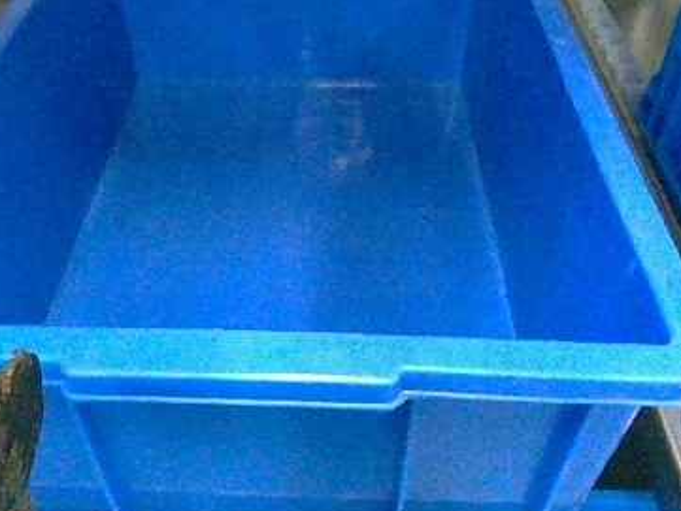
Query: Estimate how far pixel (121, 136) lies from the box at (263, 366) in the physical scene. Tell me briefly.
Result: Looks like 0.461 m.
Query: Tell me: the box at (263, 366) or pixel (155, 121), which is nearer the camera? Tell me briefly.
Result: Looks like the box at (263, 366).
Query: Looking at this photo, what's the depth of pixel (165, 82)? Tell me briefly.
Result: 0.731 m or so.
